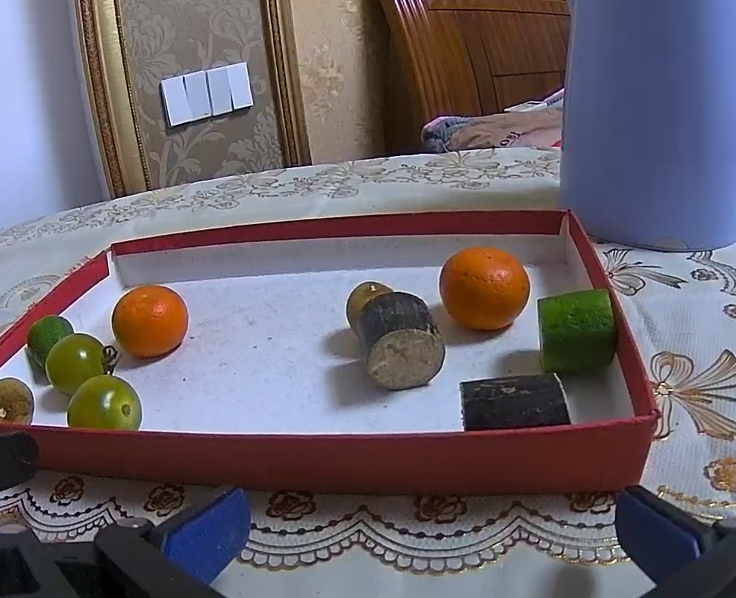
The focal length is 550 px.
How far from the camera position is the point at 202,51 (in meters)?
0.939

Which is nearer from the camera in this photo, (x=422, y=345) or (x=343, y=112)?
(x=422, y=345)

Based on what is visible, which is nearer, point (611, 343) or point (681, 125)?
point (611, 343)

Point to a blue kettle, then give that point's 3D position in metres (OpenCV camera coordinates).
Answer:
[665, 105], at (0.187, -0.131, 0.308)

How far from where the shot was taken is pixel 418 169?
0.574 metres

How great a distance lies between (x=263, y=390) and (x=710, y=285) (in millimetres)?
256

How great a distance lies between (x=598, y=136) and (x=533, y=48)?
1.220 meters

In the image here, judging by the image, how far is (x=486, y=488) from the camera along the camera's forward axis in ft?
0.566

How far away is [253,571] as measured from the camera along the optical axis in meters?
0.162

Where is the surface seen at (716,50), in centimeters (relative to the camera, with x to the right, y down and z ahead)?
(22.0, -17.1, 28.6)

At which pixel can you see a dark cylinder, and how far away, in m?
[513, 402], 0.169 m

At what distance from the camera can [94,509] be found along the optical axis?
195 mm

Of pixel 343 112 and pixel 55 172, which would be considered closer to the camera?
pixel 55 172

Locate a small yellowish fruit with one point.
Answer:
[366,295]

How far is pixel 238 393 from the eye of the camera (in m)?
0.250

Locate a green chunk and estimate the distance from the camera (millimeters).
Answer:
(577, 331), 210 millimeters

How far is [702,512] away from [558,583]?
0.189 feet

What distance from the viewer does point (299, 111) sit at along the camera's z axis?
109.7 centimetres

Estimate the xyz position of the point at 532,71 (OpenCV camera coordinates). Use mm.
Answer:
(430, -632, 1384)

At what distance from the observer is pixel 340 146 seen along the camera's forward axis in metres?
1.223

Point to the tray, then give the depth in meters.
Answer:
(314,452), 0.172 meters

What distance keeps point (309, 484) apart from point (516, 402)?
0.250 feet
